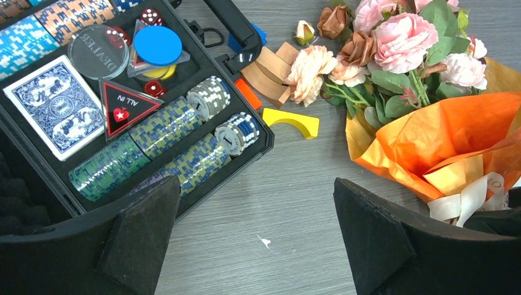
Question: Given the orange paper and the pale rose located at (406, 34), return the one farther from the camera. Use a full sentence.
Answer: In terms of distance to the camera, between the orange paper and the pale rose located at (406, 34) the larger belongs to the orange paper.

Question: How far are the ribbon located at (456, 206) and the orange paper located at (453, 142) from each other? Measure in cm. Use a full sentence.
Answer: As the crow flies, the ribbon located at (456, 206) to the orange paper located at (453, 142) is 8.4 centimeters.

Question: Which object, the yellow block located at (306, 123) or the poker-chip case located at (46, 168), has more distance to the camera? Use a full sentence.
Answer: Out of the yellow block located at (306, 123) and the poker-chip case located at (46, 168), the one further from the camera is the yellow block.

